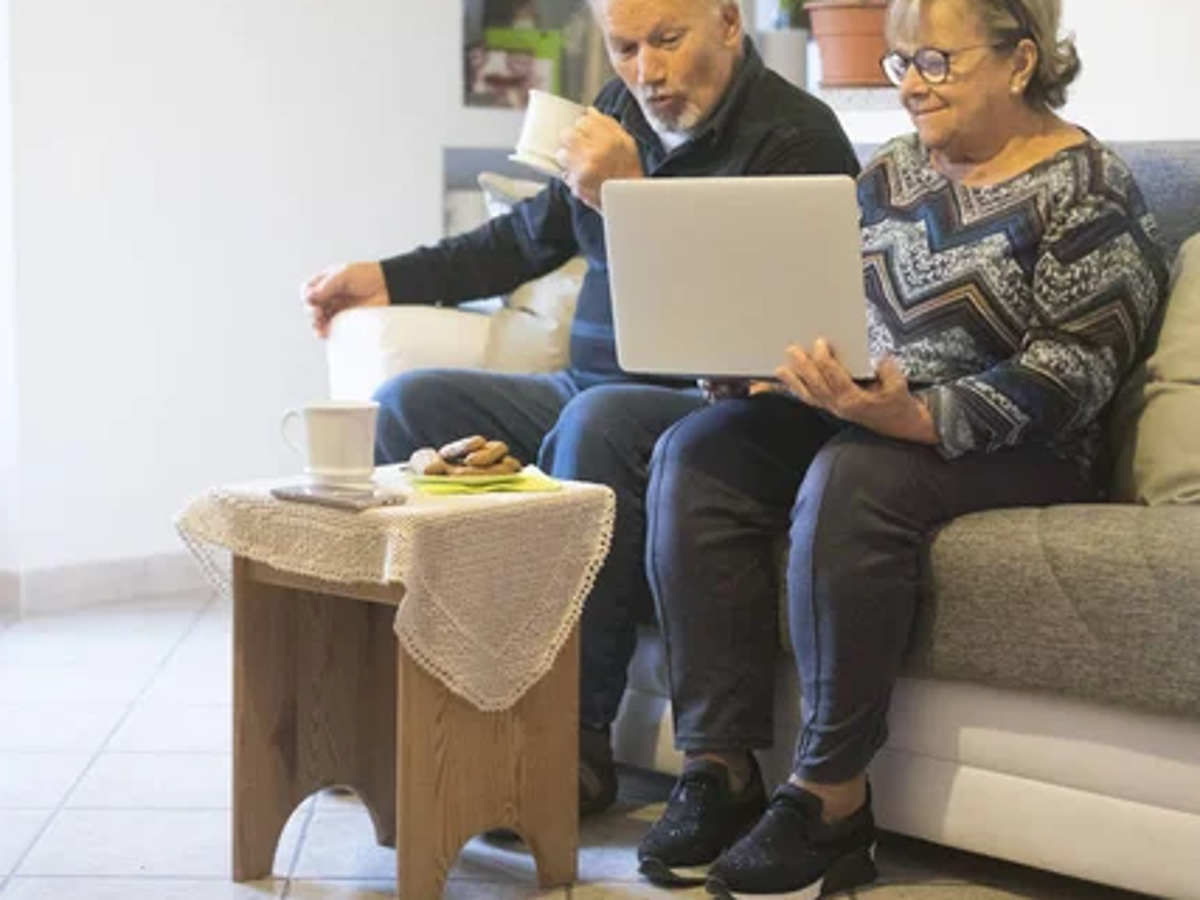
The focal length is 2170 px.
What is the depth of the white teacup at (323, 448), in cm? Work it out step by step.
Edge pixels: (280, 436), (376, 436)
Real size ≈ 10.2 cm
Apparent size = 376 - 280 = 96 px
Depth = focal length × real size / apparent size = 2170 × 10.2 / 96 = 230.6 cm
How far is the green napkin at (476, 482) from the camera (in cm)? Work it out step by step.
Edge pixels: (411, 485), (554, 480)
Real size ≈ 15.7 cm
Apparent size = √((554 - 411)² + (485 - 480)²) = 143 px
Depth = focal length × real size / apparent size = 2170 × 15.7 / 143 = 238.2 cm
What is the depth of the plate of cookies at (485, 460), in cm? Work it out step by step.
Edge pixels: (410, 475), (545, 476)
Real size ≈ 15.1 cm
Apparent size = √((545 - 410)² + (476 - 475)²) = 135 px
Depth = focal length × real size / apparent size = 2170 × 15.1 / 135 = 242.7 cm
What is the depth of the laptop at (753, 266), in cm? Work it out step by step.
Edge pixels: (607, 278), (863, 278)
Real size ≈ 27.8 cm
Apparent size = 863 - 607 = 256 px
Depth = focal length × real size / apparent size = 2170 × 27.8 / 256 = 235.6 cm
